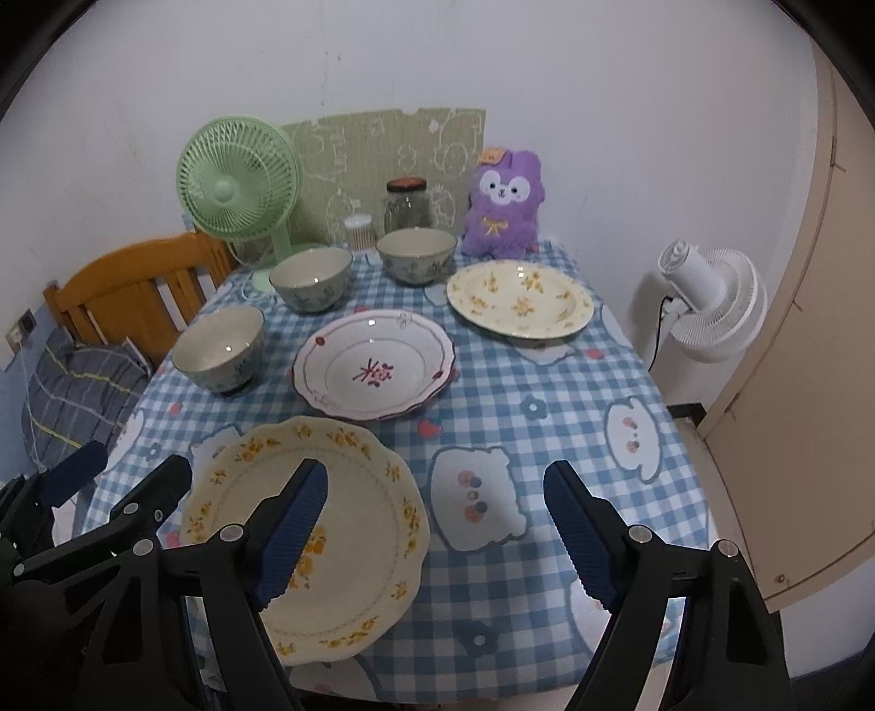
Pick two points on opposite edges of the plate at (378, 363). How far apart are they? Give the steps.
Actual span ≈ 17.5 cm
Opposite edges: (294, 385), (452, 345)
Span in the image = √((452 - 294)² + (385 - 345)²) = 163 px
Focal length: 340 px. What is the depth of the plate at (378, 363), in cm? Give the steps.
Depth = focal length · actual span / span in the image = 340 · 17.5 / 163 = 36.5 cm
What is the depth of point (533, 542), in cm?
24.3
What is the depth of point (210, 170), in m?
0.330
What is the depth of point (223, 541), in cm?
6.4
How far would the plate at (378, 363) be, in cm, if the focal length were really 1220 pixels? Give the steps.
Depth = focal length · actual span / span in the image = 1220 · 17.5 / 163 = 131.0 cm
